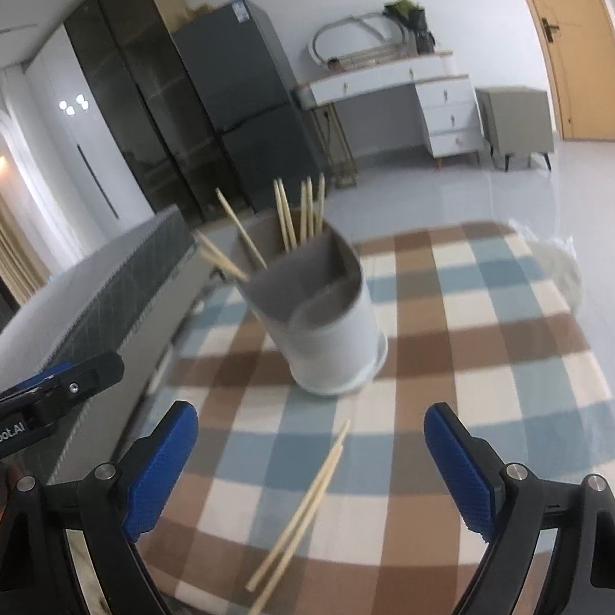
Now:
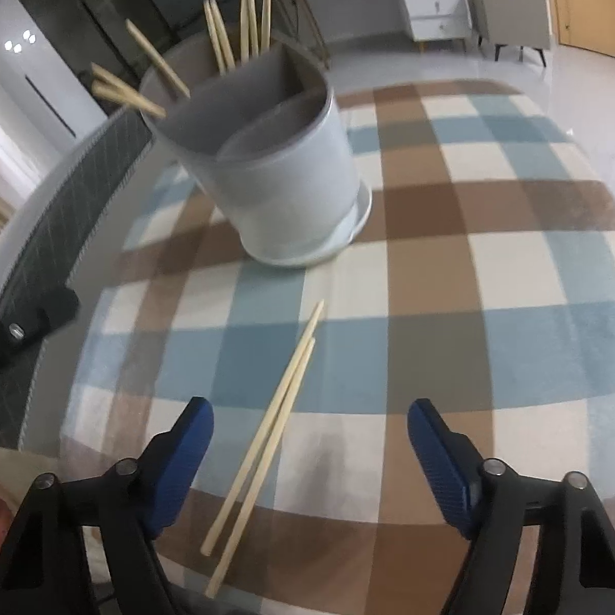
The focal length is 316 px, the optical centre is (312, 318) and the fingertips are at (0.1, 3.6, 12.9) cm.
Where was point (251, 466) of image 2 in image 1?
[293, 529]
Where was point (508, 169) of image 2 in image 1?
[492, 315]
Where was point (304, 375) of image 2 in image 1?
[335, 469]
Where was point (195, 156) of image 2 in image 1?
[270, 319]
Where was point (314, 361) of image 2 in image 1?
[342, 460]
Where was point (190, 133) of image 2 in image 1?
[266, 299]
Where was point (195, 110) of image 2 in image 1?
[269, 281]
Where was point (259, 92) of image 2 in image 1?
[314, 270]
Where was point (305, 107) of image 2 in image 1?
[347, 288]
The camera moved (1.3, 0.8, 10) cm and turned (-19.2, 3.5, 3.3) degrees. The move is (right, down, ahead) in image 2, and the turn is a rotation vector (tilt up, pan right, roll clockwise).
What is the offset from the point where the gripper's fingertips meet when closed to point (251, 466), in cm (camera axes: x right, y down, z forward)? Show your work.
In image 1: (293, 529)
Lens distortion: too large to triangulate
Depth ≈ 17.8 cm
Right of the camera ≈ -3.8 cm
Down from the camera ≈ 9.2 cm
Offset = (right, down, depth) − fingertips = (-3.8, 9.2, 17.8) − (0.1, 3.6, 12.9) = (-3.9, 5.6, 4.9) cm
Would closing now pinch that exact spot? no
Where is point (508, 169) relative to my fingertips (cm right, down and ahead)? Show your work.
In image 1: (492, 315)
Lens distortion: too large to triangulate
Depth ≈ 21.8 cm
Right of the camera ≈ 17.5 cm
Down from the camera ≈ -13.2 cm
Offset = (right, down, depth) − fingertips = (17.5, -13.2, 21.8) − (0.1, 3.6, 12.9) = (17.4, -16.8, 8.9) cm
Would closing now pinch that exact spot? no
